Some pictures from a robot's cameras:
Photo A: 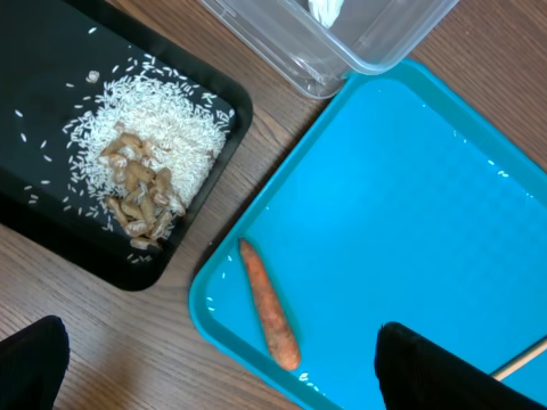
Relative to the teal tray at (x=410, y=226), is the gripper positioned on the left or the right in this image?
left
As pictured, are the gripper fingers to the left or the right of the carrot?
left
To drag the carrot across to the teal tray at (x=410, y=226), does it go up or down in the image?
up
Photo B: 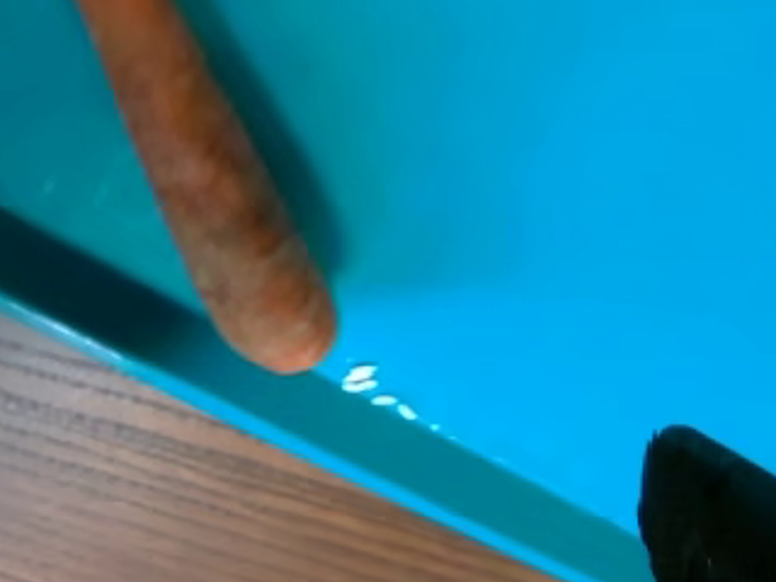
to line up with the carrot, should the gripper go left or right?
left
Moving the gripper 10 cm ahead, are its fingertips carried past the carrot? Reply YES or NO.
YES.
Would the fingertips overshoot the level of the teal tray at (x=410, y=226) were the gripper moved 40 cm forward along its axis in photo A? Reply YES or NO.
YES.
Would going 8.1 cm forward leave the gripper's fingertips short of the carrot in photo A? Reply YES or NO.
YES.
